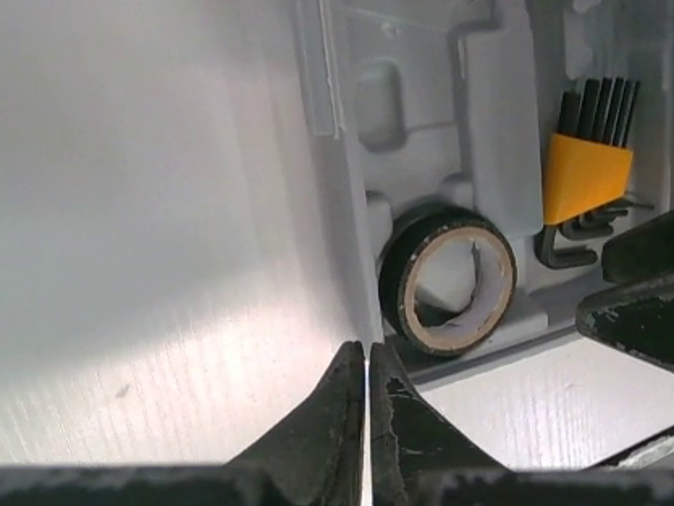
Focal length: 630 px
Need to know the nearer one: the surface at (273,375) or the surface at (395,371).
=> the surface at (395,371)
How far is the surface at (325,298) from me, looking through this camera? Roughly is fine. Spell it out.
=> one hundred ninety-four millimetres
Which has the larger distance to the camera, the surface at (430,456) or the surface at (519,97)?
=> the surface at (519,97)
